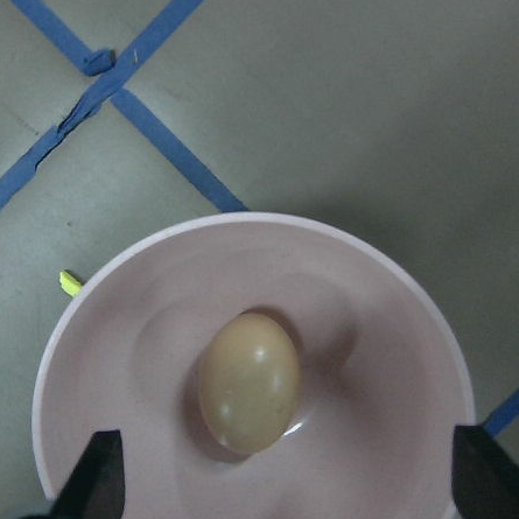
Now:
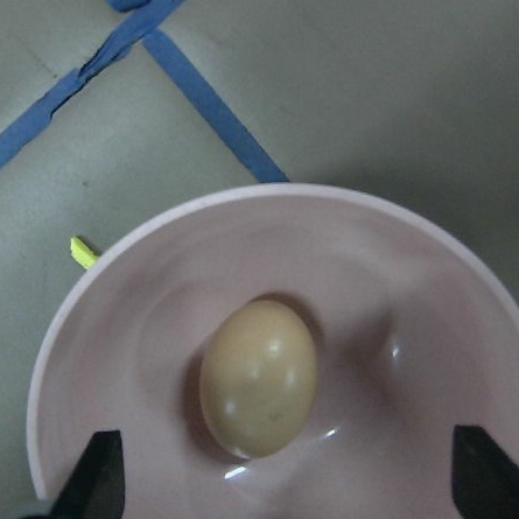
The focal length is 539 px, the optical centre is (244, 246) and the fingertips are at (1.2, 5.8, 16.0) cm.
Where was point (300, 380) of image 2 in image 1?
[284, 382]
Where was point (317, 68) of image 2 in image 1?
[263, 111]
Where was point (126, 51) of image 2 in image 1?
[97, 108]
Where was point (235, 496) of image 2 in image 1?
[229, 489]
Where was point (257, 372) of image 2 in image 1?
[246, 378]
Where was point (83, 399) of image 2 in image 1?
[84, 410]
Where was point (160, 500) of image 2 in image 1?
[159, 499]
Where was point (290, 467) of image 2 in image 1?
[280, 460]
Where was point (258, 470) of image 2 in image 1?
[250, 465]
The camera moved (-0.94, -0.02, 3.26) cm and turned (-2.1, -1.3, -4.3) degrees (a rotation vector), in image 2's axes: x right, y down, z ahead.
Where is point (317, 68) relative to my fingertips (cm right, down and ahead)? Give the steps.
In image 1: (263, 111)
Lens distortion: small
Without the rotation = (263, 111) rotated by (2.1, 1.3, 4.3) degrees = (286, 92)
Parallax in x = 286 - 317 = -31 px
Pixels from centre = 286 - 244 = 42 px
Depth = (focal length × move right - pixels from centre × move ahead) / parallax = (539 × (-0.94) - 42 × 3.26) / (-31) = (-506.66 - 136.92) / (-31) = -643.58 / (-31) = 20.8 cm
Right of the camera = (x - centre x) × depth / focal length = (317 - 244) × 20.8 / 539 = 2.8 cm
Down from the camera = (y - centre y) × depth / focal length = (68 - 246) × 20.8 / 539 = -6.9 cm
From the fingertips = (right, down, depth) - fingertips = (2.8, -6.9, 20.8) - (1.2, 5.8, 16.0) = (1.6, -12.7, 4.8) cm
Between the fingers? no
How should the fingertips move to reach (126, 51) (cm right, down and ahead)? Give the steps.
In image 1: (97, 108)
Lens distortion: small
Without the rotation = (97, 108) rotated by (2.1, 1.3, 4.3) degrees = (120, 77)
Parallax in y = 77 - 51 = 26 px
Pixels from centre = 77 - 246 = -169 px
Depth = (focal length × move down - pixels from centre × move ahead) / parallax = (539 × (-0.02) - (-169) × 3.26) / 26 = (-10.78 - (-550.94)) / 26 = 540.16 / 26 = 20.8 cm
Right of the camera = (x - centre x) × depth / focal length = (126 - 244) × 20.8 / 539 = -4.6 cm
Down from the camera = (y - centre y) × depth / focal length = (51 - 246) × 20.8 / 539 = -7.5 cm
From the fingertips = (right, down, depth) - fingertips = (-4.6, -7.5, 20.8) - (1.2, 5.8, 16.0) = (-5.8, -13.3, 4.8) cm
Between the fingers? no
